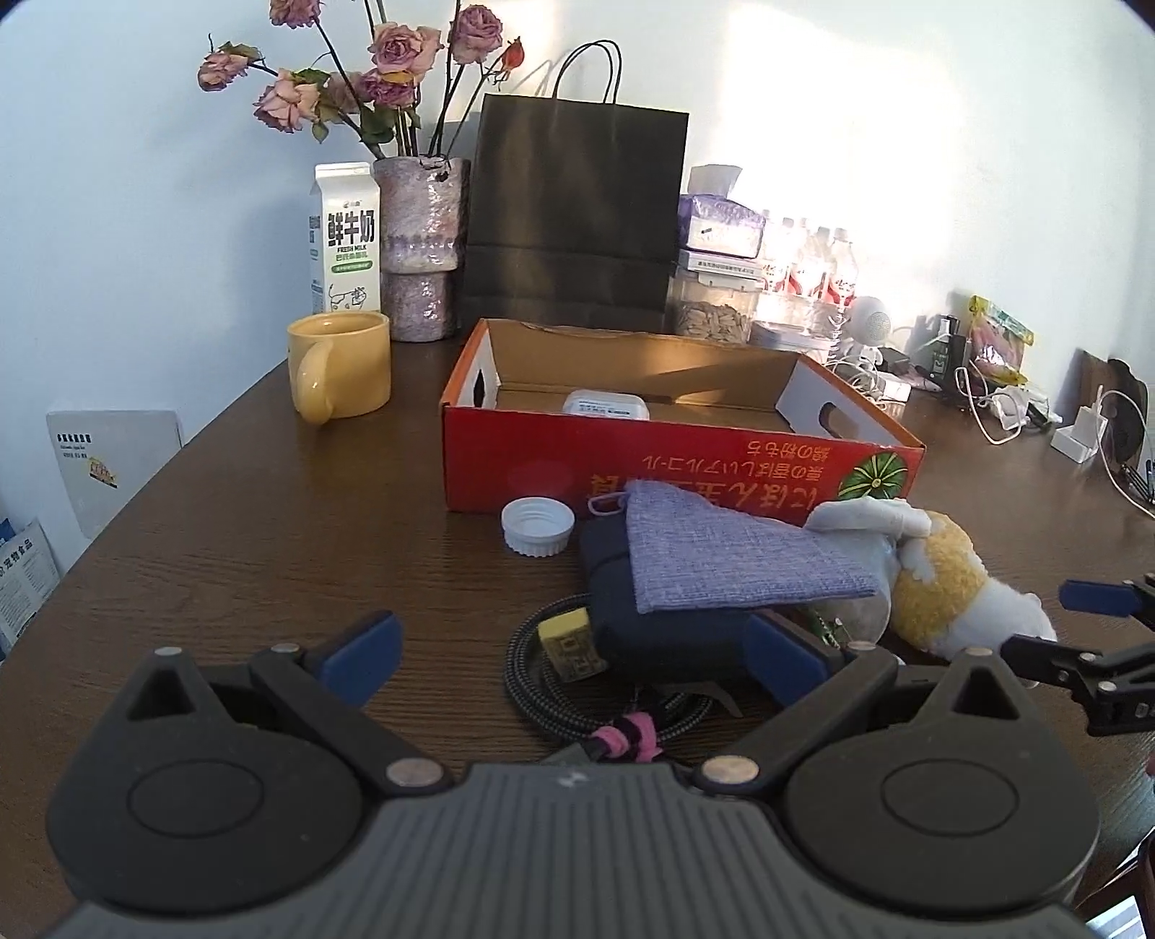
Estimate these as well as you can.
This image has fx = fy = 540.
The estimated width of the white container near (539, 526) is 39 millimeters.
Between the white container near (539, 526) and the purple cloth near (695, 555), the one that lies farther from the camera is the white container.
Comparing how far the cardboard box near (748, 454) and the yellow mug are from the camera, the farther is the yellow mug.
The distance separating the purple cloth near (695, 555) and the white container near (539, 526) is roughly 106 millimeters.
